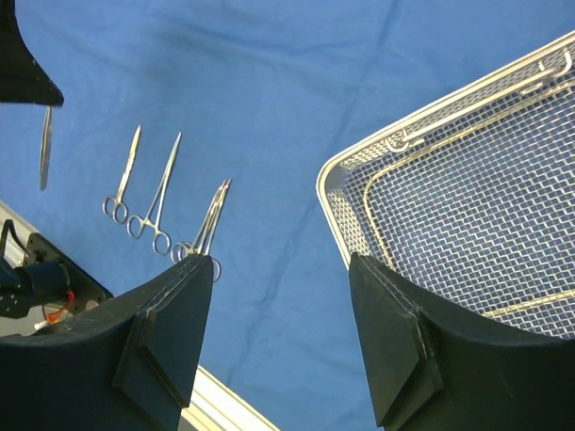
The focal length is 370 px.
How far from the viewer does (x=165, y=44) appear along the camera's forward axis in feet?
1.497

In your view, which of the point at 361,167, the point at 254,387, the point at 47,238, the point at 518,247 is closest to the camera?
the point at 518,247

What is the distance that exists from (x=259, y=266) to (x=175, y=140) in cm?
19.0

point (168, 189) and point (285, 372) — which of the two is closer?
point (285, 372)

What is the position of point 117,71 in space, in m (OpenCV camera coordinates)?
(-0.232, -0.196, 0.495)

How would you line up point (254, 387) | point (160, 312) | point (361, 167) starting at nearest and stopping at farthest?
1. point (160, 312)
2. point (361, 167)
3. point (254, 387)

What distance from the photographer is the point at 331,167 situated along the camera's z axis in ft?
0.989

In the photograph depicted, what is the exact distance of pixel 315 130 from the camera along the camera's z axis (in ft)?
1.231

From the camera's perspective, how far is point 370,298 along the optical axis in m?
0.120

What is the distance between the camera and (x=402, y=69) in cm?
33.6

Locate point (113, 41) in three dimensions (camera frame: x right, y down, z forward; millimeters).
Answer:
(-238, -238, 496)

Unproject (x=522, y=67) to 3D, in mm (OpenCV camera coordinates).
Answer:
(156, -98, 244)

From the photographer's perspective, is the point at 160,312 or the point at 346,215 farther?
the point at 346,215

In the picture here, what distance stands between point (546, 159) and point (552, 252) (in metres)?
0.074

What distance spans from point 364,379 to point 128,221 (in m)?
0.353

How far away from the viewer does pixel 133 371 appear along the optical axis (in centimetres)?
7.6

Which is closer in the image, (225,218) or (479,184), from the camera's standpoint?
(479,184)

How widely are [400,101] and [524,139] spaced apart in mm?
106

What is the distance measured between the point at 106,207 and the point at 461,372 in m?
0.538

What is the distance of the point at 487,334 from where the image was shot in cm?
6.7

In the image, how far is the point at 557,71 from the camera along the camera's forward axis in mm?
252

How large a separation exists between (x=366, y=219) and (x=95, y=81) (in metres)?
0.428

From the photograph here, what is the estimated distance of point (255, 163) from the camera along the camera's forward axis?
16.04 inches
